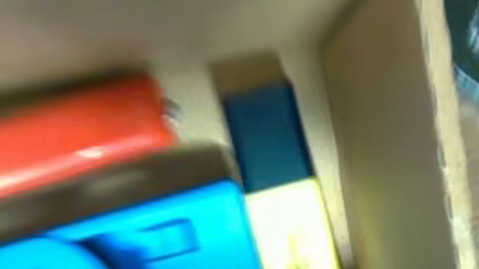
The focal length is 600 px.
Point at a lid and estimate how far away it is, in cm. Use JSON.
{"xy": [266, 123], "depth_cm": 19.1}
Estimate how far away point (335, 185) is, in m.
0.21
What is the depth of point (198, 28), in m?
0.16
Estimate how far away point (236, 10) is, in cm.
14.7
